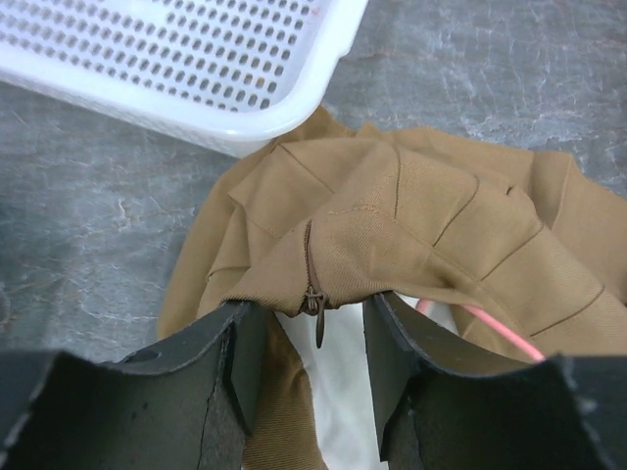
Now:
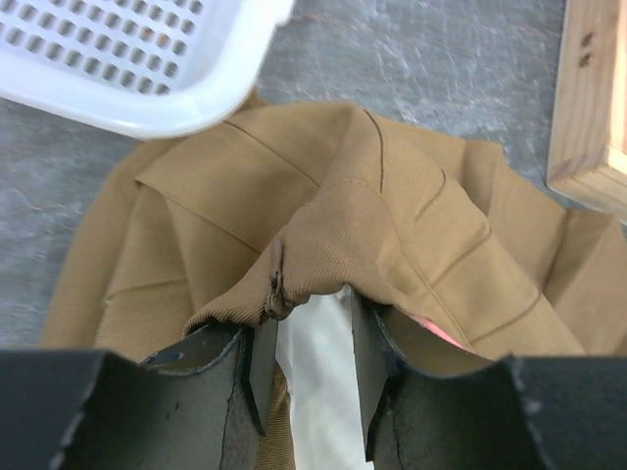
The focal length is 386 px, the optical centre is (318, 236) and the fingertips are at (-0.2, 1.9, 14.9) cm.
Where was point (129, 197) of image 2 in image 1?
[228, 203]
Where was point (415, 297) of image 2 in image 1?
[463, 290]
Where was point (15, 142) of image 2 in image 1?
[153, 164]
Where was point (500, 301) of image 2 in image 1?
[558, 294]
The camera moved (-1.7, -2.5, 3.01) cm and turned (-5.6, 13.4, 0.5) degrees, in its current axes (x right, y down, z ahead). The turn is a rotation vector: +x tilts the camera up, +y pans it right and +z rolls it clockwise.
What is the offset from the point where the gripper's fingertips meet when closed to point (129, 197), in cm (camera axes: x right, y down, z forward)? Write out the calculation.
Same point in image 1: (228, 203)
Lens distortion: small
Corrected for the turn = (228, 203) rotated by (5.6, -13.4, -0.5) degrees = (123, 161)
Shift in y = 161 - 197 = -36 px
Pixels from centre = 161 - 236 = -75 px
Depth = (focal length * move down - pixels from centre * move ahead) / shift = (386 * (-2.5) - (-75) * 3.01) / (-36) = (-965 - (-225.75)) / (-36) = -739.25 / (-36) = 20.5 cm
Right of the camera = (x - centre x) * depth / focal length = (129 - 318) * 20.5 / 386 = -10.0 cm
Down from the camera = (y - centre y) * depth / focal length = (197 - 236) * 20.5 / 386 = -2.1 cm
Offset = (right, down, depth) - fingertips = (-10.0, -2.1, 20.5) - (-0.2, 1.9, 14.9) = (-9.8, -4.0, 5.6) cm
Would the fingertips close on that exact spot? no
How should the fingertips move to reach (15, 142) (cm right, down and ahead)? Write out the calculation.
Same point in image 1: (153, 164)
Lens distortion: small
Corrected for the turn = (153, 164) rotated by (5.6, -13.4, -0.5) degrees = (25, 112)
Shift in y = 112 - 142 = -30 px
Pixels from centre = 112 - 236 = -124 px
Depth = (focal length * move down - pixels from centre * move ahead) / shift = (386 * (-2.5) - (-124) * 3.01) / (-30) = (-965 - (-373.24)) / (-30) = -591.76 / (-30) = 19.7 cm
Right of the camera ≈ -15.8 cm
Down from the camera ≈ -4.9 cm
Offset = (right, down, depth) - fingertips = (-15.8, -4.9, 19.7) - (-0.2, 1.9, 14.9) = (-15.6, -6.8, 4.8) cm
Would the fingertips close on that exact spot? no
